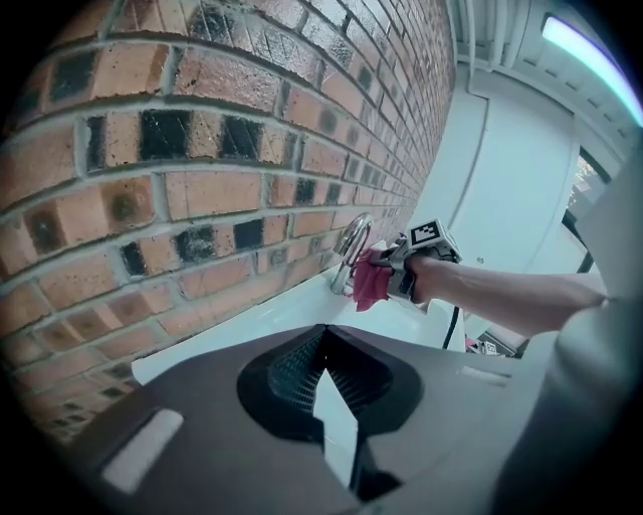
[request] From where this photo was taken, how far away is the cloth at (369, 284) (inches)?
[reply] about 13 inches
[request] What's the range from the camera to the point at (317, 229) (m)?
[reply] about 0.32 meters
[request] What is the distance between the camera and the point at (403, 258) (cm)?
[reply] about 24 centimeters
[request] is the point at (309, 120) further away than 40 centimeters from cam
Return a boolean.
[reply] false
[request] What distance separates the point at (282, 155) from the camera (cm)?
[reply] about 17 centimeters
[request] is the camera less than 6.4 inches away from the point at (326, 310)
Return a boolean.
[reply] false
